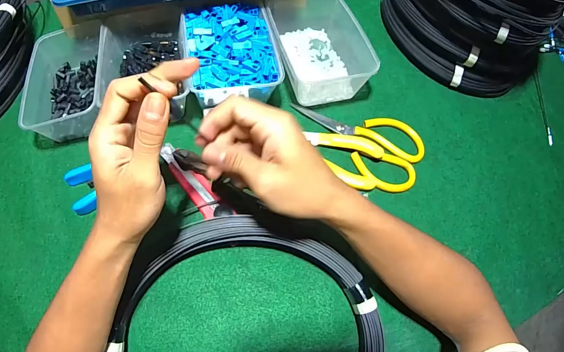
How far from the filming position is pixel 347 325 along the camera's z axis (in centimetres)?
34.8

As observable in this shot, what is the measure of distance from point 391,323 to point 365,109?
282 millimetres

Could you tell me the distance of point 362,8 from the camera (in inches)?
21.77

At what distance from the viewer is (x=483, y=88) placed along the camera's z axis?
1.573ft

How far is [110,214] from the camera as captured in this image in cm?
22.7

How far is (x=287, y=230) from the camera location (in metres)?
0.345

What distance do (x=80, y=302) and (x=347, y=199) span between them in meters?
0.231

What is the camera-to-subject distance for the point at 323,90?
0.454 m

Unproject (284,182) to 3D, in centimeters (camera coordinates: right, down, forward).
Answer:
(0.2, 0.5, 25.7)

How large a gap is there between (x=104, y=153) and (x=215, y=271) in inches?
7.79

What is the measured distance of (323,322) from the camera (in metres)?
0.349

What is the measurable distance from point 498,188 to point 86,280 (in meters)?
0.503

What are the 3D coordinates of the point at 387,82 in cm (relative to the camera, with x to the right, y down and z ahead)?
(16.3, -13.5, 49.4)

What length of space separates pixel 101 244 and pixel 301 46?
15.90 inches

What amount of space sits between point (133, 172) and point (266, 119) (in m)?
0.104

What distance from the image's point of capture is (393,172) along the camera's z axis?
429mm

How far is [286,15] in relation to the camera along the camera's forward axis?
0.523m

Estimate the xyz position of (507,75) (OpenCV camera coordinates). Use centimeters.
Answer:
(37.9, -14.2, 46.3)
